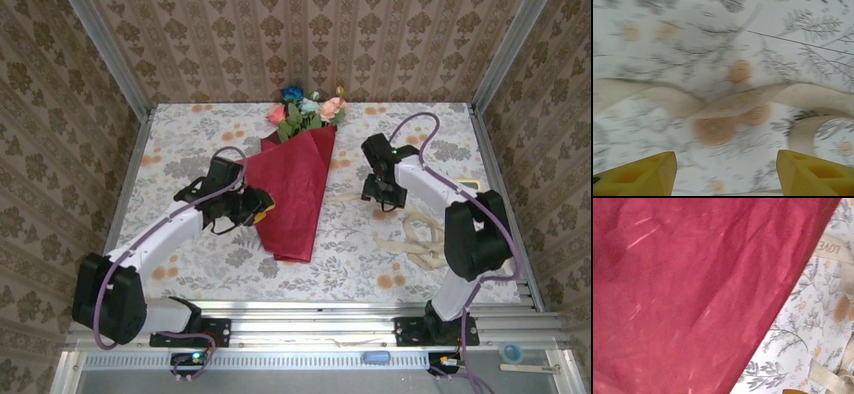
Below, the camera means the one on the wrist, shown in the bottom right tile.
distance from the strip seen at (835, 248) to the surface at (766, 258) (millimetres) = 156
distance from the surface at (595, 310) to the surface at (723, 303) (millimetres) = 83
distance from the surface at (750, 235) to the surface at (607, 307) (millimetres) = 101
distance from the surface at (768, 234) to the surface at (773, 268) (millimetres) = 26
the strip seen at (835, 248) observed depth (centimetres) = 32.5
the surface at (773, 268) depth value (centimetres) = 21.1
